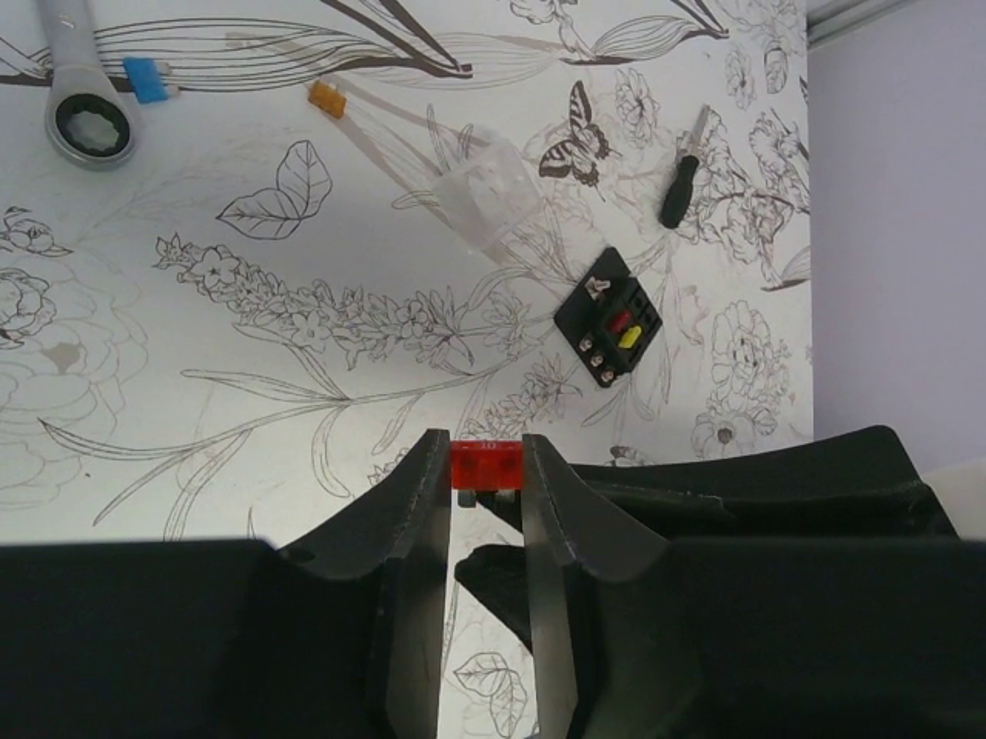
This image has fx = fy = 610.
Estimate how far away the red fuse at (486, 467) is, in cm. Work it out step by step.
Real span ≈ 1.2 cm
Opposite edges: (486, 442), (486, 490)
Apparent span = 490 - 442 = 48 px
Distance = focal length * real span / apparent span = 610 * 1.2 / 48 = 15.2 cm
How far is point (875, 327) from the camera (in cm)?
62.8
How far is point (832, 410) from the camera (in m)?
0.650
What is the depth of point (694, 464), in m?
0.175
